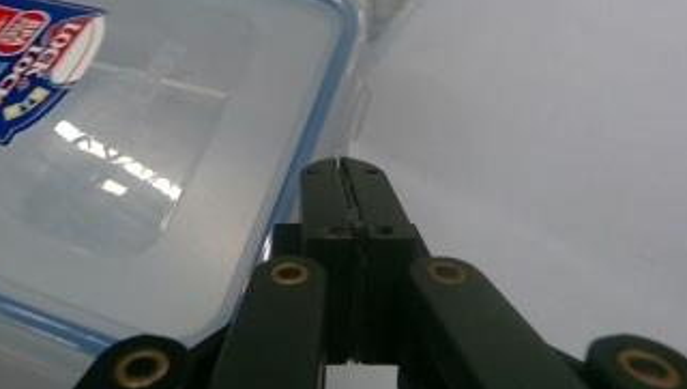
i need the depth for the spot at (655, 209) 20.5 centimeters.
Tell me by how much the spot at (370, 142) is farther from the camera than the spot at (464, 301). 13.8 centimeters.
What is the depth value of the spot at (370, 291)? 8.0 centimeters.
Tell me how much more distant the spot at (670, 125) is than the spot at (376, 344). 14.7 centimeters.
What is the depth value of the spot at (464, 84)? 22.6 centimeters.
